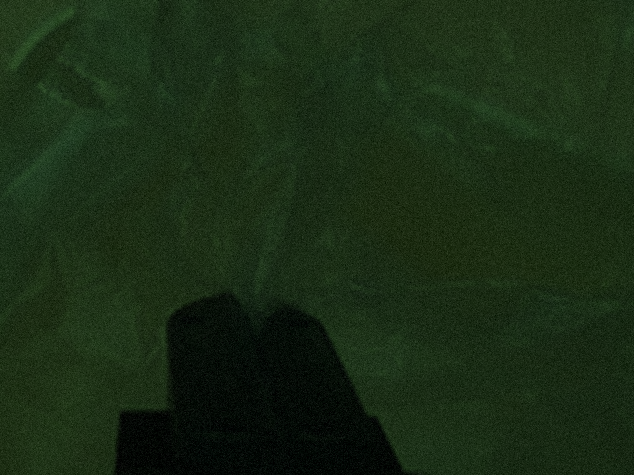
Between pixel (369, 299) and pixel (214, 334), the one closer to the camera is pixel (214, 334).
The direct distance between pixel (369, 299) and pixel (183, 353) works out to 7.0 centimetres.
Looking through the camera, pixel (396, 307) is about 16.9 centimetres away.
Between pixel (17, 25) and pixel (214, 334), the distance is 25.1 centimetres.
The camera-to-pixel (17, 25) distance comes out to 32.1 centimetres.
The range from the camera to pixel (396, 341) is 16.9 centimetres.
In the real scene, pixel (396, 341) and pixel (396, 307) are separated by 0.7 centimetres, point to point.
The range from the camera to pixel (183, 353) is 10.2 centimetres.
